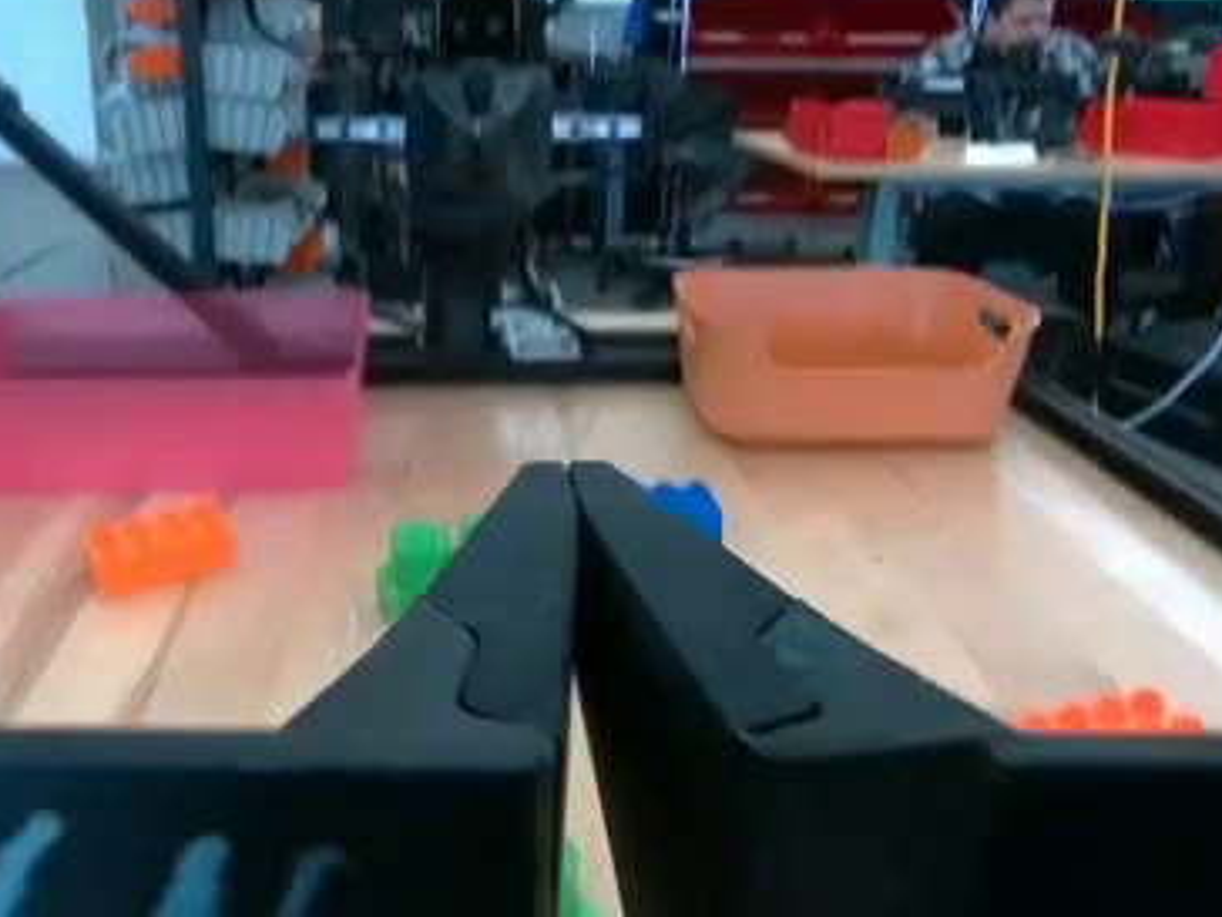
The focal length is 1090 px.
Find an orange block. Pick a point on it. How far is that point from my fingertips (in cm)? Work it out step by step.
Where the fingertips would meet: at (565, 502), depth ≈ 10.9 cm
Orange block: at (159, 549), depth ≈ 48.6 cm
Forward = object depth - fingertip depth = 48.6 - 10.9 = 37.7 cm
Right of the fingertips ≈ -14.5 cm
Down from the fingertips ≈ 8.6 cm
Straight-line distance = √(forward² + right² + down²) = √(37.7² + (-14.5)² + 8.6²) = 41.3 cm
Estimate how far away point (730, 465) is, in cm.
61.4
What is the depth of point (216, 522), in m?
0.507
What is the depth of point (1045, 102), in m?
2.492
